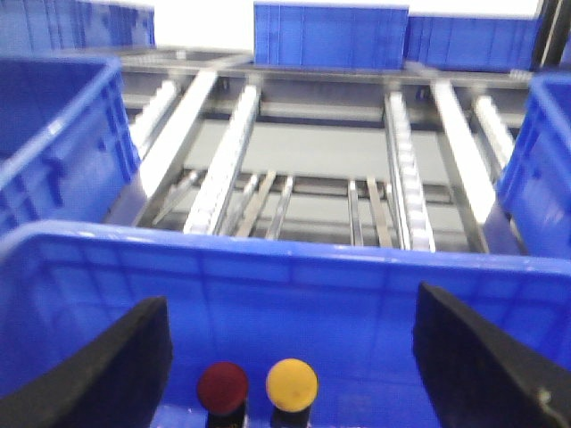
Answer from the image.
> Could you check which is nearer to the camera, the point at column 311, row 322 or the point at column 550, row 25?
the point at column 311, row 322
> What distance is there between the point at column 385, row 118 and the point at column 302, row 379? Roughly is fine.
68 centimeters
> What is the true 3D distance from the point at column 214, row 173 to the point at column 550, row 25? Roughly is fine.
140 centimeters
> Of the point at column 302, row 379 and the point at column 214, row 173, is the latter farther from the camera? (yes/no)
yes
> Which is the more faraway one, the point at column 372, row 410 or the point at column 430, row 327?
the point at column 372, row 410
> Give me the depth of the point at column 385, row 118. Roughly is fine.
90 centimeters
